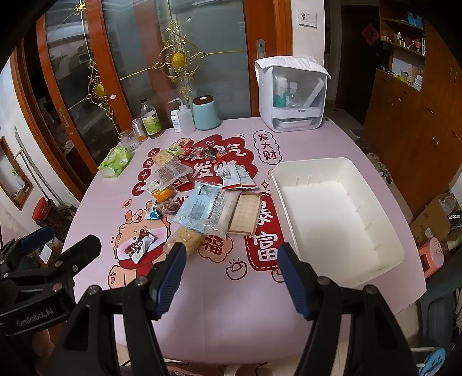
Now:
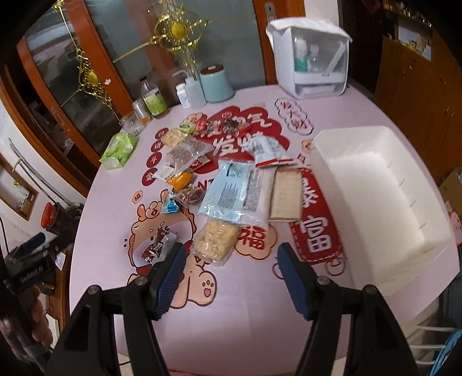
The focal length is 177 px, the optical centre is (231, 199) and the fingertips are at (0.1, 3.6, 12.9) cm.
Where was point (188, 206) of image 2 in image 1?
[166, 215]
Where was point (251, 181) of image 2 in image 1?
[217, 200]
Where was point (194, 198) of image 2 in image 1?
[171, 210]
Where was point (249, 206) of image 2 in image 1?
[213, 219]
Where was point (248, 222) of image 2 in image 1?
[210, 232]
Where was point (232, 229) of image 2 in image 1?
[197, 236]
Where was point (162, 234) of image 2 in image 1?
[143, 235]
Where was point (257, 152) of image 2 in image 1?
[226, 177]
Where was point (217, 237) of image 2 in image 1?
[184, 240]
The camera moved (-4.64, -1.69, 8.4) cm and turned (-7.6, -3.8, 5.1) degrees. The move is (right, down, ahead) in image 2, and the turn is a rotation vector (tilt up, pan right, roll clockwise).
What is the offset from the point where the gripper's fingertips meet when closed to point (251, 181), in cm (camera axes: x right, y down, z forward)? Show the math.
Match in image 1: (217, 200)
Lens distortion: small
Corrected for the turn = (217, 200) rotated by (7.6, 3.8, -5.1) degrees = (228, 177)
Parallax in x = 228 - 251 = -23 px
Pixels from centre = 228 - 231 = -3 px
Depth = (focal length * move right - pixels from centre * move ahead) / parallax = (177 * (-4.64) - (-3) * 8.4) / (-23) = (-821.28 - (-25.2)) / (-23) = -796.08 / (-23) = 34.6 cm
Right of the camera = (x - centre x) * depth / focal length = (251 - 231) * 34.6 / 177 = 3.9 cm
Down from the camera = (y - centre y) * depth / focal length = (181 - 199) * 34.6 / 177 = -3.5 cm
From the fingertips = (right, down, depth) - fingertips = (3.9, -3.5, 34.6) - (0.1, 3.6, 12.9) = (3.8, -7.1, 21.7) cm
Between the fingers? no
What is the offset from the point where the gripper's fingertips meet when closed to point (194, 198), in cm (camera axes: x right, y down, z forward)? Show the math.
Match in image 1: (171, 210)
Lens distortion: too large to triangulate
Depth ≈ 35.4 cm
Right of the camera = (x - centre x) * depth / focal length = (194 - 231) * 35.4 / 177 = -7.4 cm
Down from the camera = (y - centre y) * depth / focal length = (198 - 199) * 35.4 / 177 = -0.2 cm
From the fingertips = (right, down, depth) - fingertips = (-7.4, -0.2, 35.4) - (0.1, 3.6, 12.9) = (-7.5, -3.8, 22.5) cm
Between the fingers? no
